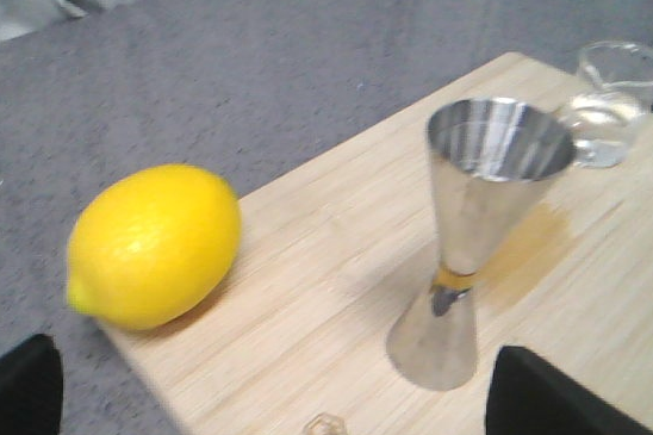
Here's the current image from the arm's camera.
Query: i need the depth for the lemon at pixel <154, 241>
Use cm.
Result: ~24.4 cm.
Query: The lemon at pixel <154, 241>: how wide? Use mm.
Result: ~74 mm.
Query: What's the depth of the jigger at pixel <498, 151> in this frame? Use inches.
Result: ~8.4 in.
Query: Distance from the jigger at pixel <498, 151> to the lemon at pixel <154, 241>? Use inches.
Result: ~5.5 in.
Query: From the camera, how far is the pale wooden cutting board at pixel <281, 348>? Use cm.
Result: ~26.8 cm.
